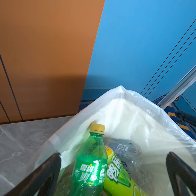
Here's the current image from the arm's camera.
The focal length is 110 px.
how far in front of the tool tip is the yellow-green bottle located at column 119, row 176, along the approach
[cm]
4.7
Which way and how far, horizontally and vertically, to line the fingers up with the yellow-green bottle located at column 119, row 176 in cm?
right 1.0 and down 10.9
